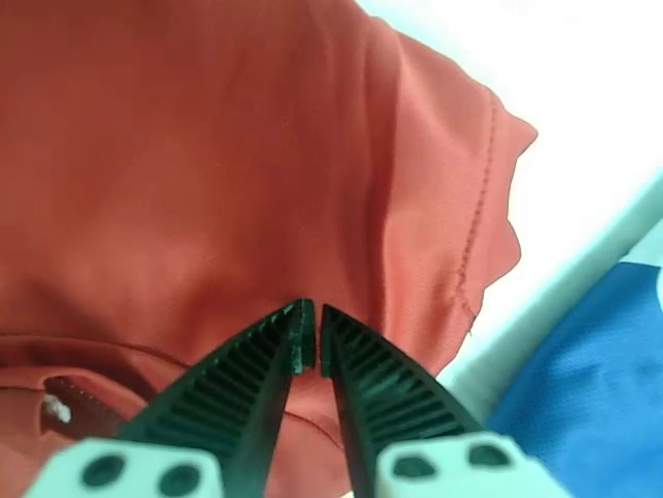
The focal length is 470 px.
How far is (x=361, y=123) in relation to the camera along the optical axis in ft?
0.448

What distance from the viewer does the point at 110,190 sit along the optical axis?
13.7 centimetres

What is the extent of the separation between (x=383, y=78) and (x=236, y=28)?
4.4 cm

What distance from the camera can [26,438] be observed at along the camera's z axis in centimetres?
14.2

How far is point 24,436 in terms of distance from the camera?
0.142 metres

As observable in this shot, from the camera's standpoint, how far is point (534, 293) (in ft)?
0.534

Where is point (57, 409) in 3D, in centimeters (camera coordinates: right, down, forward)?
(-8.7, 4.9, 14.3)

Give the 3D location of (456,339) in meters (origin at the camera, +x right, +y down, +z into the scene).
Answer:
(0.036, 0.028, 0.146)

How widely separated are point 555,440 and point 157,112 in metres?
0.154

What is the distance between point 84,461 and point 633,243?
172 mm

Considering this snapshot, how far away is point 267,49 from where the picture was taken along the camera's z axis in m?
0.135

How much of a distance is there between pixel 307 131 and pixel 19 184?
83 mm

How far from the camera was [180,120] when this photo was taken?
136 mm

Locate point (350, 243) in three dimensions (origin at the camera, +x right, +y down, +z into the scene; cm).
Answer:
(0.3, -0.2, 14.1)

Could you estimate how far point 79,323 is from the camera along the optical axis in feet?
0.465

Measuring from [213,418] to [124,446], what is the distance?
1.7 cm

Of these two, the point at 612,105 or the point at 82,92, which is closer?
the point at 82,92

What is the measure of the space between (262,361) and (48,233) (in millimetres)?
79

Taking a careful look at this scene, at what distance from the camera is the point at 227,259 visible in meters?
0.144
